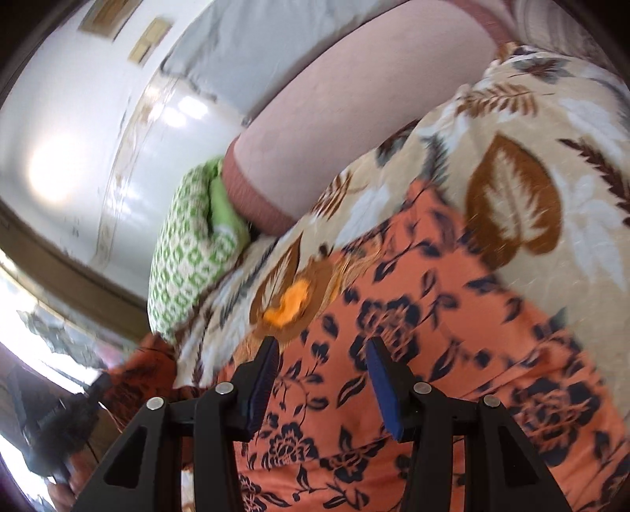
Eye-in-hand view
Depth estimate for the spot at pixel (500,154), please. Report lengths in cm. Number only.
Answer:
18.1
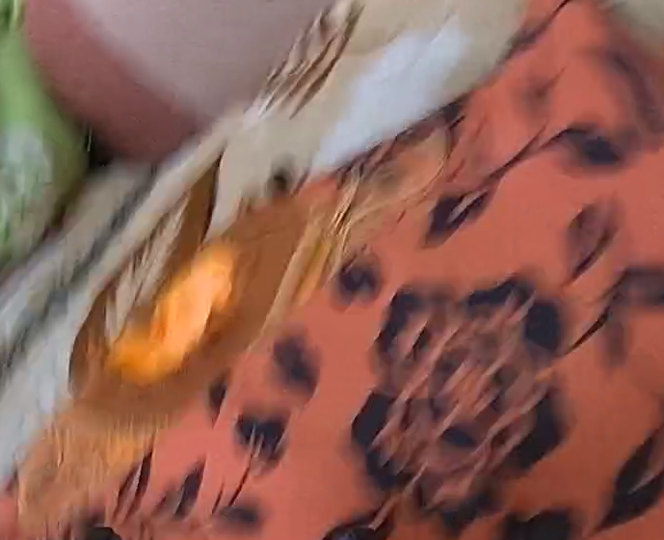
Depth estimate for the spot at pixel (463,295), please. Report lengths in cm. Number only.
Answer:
18.0
